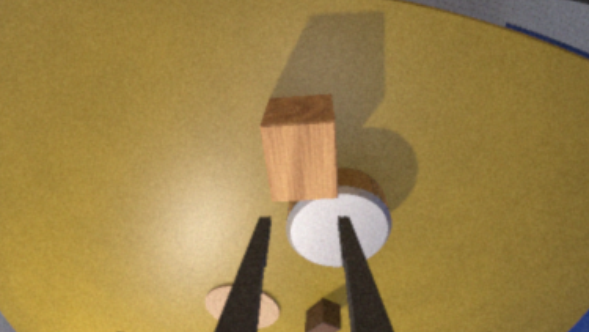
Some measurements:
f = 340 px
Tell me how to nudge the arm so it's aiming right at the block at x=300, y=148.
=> 0.1 inches to the left / 0.3 inches up.
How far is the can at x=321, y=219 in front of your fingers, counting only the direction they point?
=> 2.9 inches.
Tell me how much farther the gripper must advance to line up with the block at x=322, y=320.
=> 3.1 inches.
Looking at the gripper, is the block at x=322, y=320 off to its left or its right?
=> Right.
